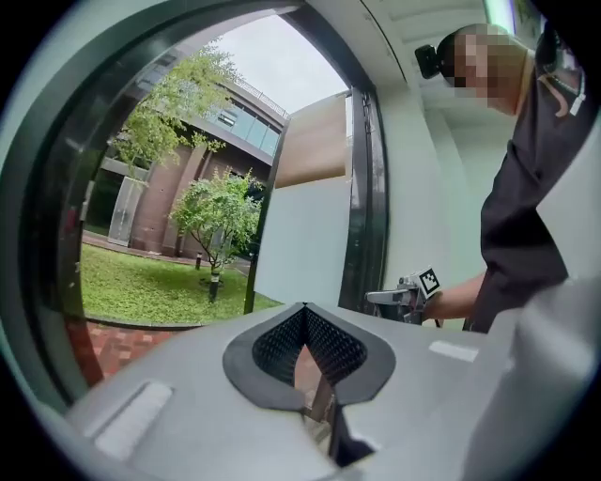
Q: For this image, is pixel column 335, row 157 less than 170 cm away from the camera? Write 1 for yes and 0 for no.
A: 1
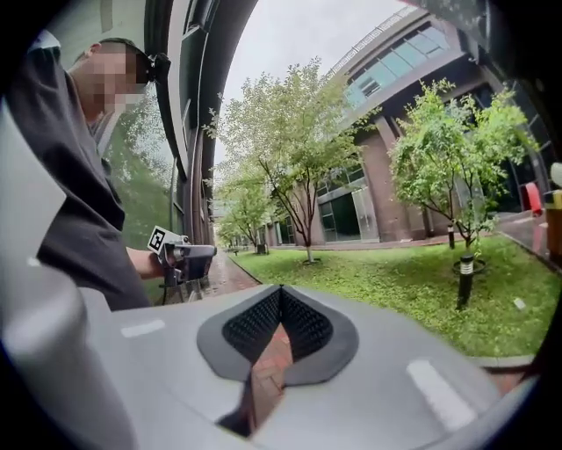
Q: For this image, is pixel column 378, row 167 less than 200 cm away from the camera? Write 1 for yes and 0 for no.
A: 0
